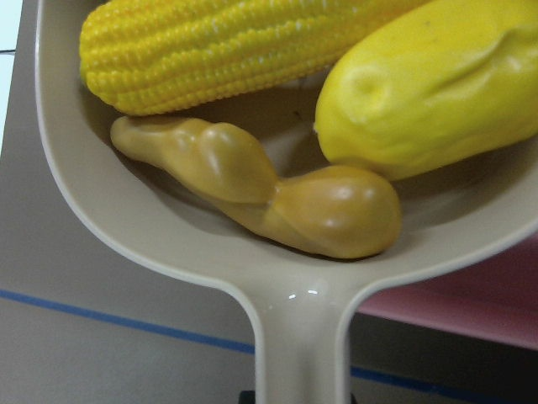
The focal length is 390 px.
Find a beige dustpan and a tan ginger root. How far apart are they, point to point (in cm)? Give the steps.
Beige dustpan: pixel (150, 243), depth ≈ 14.0 cm
Tan ginger root: pixel (269, 194), depth ≈ 14.5 cm
Offset across the image ≈ 4.6 cm
Depth offset = 14.5 − 14.0 = 0.5 cm
Straight-line distance = √(offset across the image² + depth offset²) = √(4.6² + 0.5²) = 4.6 cm
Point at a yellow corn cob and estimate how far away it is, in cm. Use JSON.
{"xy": [236, 46], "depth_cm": 13.7}
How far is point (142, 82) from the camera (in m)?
0.148
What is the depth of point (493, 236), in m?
0.118
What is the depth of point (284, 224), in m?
0.141
